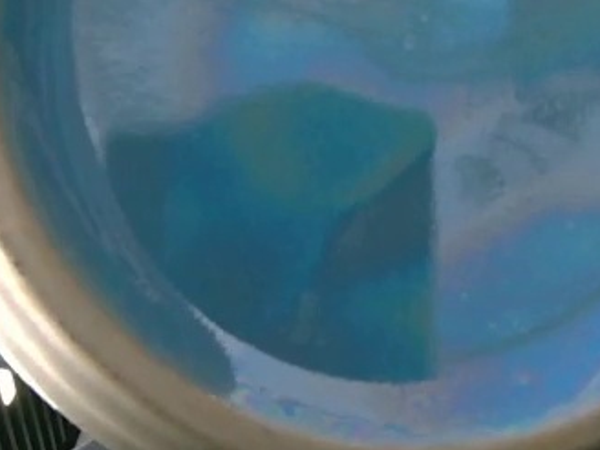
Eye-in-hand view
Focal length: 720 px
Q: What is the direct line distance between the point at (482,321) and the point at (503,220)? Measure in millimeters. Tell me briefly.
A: 10 mm
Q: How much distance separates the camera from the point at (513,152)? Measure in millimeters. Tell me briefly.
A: I'd say 67 mm.
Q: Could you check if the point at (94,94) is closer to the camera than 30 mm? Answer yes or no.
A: No.
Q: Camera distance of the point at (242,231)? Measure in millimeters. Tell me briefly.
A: Looks like 63 mm.
